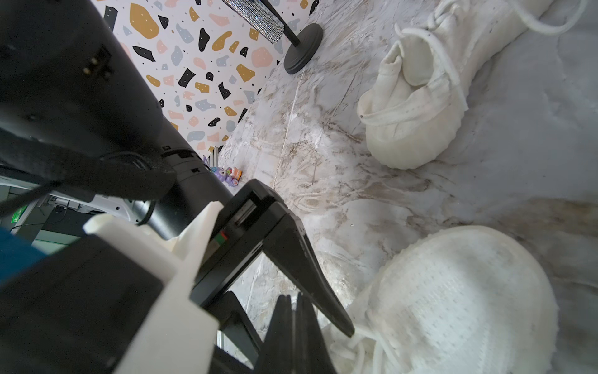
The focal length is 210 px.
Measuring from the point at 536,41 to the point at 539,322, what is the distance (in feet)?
0.65

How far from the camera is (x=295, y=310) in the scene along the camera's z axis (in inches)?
3.29

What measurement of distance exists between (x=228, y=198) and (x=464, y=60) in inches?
7.91

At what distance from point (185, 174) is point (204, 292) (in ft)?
0.22

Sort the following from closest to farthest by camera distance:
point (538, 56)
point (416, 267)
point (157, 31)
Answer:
point (416, 267), point (538, 56), point (157, 31)

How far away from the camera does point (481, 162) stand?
167mm

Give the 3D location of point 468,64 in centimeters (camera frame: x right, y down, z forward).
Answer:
(13.6, -8.8, 16.3)

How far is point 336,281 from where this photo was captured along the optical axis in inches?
8.64

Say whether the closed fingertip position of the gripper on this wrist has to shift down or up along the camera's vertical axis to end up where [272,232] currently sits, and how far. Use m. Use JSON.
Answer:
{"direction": "up", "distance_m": 0.028}

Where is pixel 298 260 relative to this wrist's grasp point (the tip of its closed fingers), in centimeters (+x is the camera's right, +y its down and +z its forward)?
(0.2, -1.4, 1.4)

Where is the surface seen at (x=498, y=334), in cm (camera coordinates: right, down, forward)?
(10.6, 7.2, 10.8)

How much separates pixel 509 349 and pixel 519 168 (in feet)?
0.37

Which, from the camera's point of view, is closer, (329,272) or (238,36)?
(329,272)

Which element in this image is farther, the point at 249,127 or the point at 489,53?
the point at 249,127

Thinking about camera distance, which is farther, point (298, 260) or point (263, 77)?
point (263, 77)

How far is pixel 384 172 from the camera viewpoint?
0.23m

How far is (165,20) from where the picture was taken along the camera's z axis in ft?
1.71

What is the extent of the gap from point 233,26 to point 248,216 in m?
0.63

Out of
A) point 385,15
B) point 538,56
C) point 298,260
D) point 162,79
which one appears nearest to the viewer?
point 298,260

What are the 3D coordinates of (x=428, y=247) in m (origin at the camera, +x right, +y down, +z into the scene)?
(0.091, 0.039, 0.143)

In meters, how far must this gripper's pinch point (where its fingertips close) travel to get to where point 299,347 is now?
0.03

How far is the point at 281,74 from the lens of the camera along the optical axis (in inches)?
21.24

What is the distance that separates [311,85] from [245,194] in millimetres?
354

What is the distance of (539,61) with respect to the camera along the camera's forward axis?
0.534 ft

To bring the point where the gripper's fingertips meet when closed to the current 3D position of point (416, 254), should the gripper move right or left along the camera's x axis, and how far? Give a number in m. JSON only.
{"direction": "right", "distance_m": 0.084}

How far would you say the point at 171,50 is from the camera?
1.834ft

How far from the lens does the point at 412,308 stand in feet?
0.45
